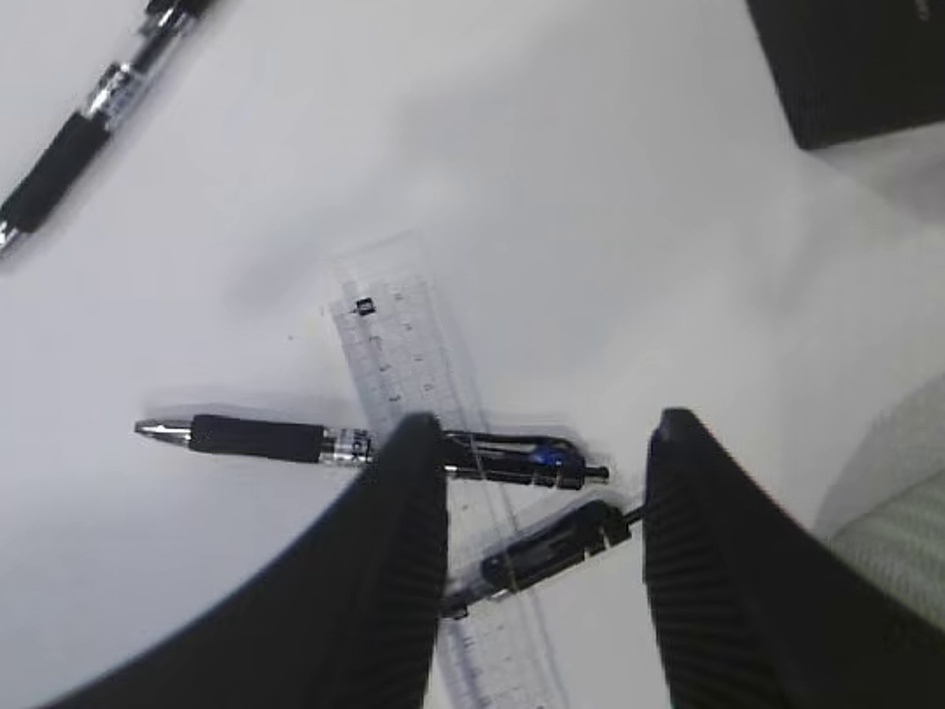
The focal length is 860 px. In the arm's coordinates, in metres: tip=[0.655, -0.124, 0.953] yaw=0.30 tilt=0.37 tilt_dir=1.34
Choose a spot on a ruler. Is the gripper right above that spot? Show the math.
Ruler: at (496, 652)
Spot straight below the gripper: (435, 279)
Error right in the picture ≈ 0.018 m
Error up in the picture ≈ -0.122 m
Picture right, in the arm's axes = (cos(yaw), sin(yaw)) = (cos(0.30), sin(0.30)) = (0.955, 0.296)
Picture up, in the arm's axes = (-sin(yaw), cos(yaw)) = (-0.296, 0.955)
Move = error right × picture right + error up × picture up = 0.018 × (0.955, 0.296) + (-0.122) × (-0.296, 0.955) = (0.053, -0.111) m
Goal = tip + move = (0.655, -0.124) + (0.053, -0.111) = (0.708, -0.235) m
Length of the move = √(0.053² + (-0.111)²) = 0.123 m
Lined up (within 0.02 m)? 0.123 ≥ 0.02, so no
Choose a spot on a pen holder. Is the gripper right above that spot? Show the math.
Pen holder: at (875, 42)
Spot straight below the gripper: (435, 279)
Error right in the picture ≈ 0.121 m
Error up in the picture ≈ 0.072 m
Picture right, in the arm's axes = (cos(yaw), sin(yaw)) = (cos(0.30), sin(0.30)) = (0.955, 0.296)
Picture up, in the arm's axes = (-sin(yaw), cos(yaw)) = (-0.296, 0.955)
Move = error right × picture right + error up × picture up = 0.121 × (0.955, 0.296) + 0.072 × (-0.296, 0.955) = (0.094, 0.105) m
Goal = tip + move = (0.655, -0.124) + (0.094, 0.105) = (0.749, -0.019) m
Length of the move = √(0.094² + 0.105²) = 0.141 m
Lined up (within 0.02 m)? 0.141 ≥ 0.02, so no
